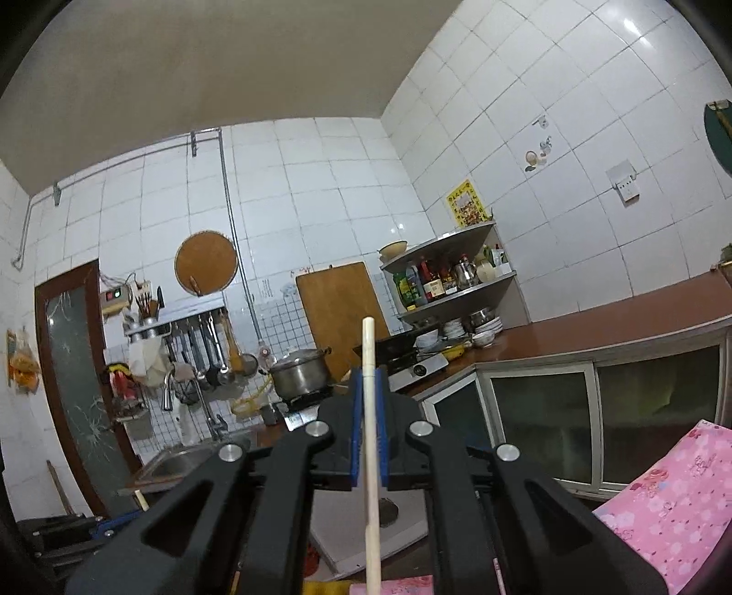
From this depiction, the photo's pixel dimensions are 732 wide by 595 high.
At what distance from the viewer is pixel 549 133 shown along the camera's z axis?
0.994 meters

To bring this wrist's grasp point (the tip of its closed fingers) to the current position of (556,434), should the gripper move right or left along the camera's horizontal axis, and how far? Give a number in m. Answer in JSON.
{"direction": "right", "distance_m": 0.741}

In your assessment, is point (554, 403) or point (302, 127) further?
point (302, 127)

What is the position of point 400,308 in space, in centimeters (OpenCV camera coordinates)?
(20.6, 4.5, 173.1)

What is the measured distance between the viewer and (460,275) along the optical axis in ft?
4.943

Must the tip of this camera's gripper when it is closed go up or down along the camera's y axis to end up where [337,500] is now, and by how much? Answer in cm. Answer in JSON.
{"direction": "down", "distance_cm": 69.6}

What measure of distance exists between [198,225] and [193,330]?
61.5 cm

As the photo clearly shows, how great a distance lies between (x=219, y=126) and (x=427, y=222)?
5.629 feet

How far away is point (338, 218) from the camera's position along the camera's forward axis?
1.736 metres

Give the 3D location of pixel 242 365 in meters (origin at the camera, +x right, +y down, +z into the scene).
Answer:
(-0.601, 0.314, 1.246)

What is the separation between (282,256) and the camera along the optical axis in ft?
5.049

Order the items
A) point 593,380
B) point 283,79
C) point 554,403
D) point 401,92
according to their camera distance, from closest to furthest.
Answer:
point 593,380 → point 554,403 → point 283,79 → point 401,92

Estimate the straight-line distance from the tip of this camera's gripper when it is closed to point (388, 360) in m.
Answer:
1.136

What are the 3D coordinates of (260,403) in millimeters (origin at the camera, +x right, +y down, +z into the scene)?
(-531, 515, 1277)

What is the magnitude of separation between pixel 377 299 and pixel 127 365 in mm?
1437

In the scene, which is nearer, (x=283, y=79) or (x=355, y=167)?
(x=283, y=79)

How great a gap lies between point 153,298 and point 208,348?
43.6 centimetres

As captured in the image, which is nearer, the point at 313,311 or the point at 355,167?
the point at 313,311

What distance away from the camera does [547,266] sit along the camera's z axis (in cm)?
126.3

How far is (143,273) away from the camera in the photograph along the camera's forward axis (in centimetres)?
119.8

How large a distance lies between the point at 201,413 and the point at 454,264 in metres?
1.637

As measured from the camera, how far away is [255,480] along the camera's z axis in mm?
61

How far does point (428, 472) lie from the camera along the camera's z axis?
6.4cm

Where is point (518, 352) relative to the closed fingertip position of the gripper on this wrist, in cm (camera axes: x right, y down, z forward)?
(61.0, 16.9, 87.5)

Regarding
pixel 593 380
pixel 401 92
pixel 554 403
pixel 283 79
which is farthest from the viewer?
pixel 401 92

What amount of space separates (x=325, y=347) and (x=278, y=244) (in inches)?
25.21

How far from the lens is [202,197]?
1.420 m
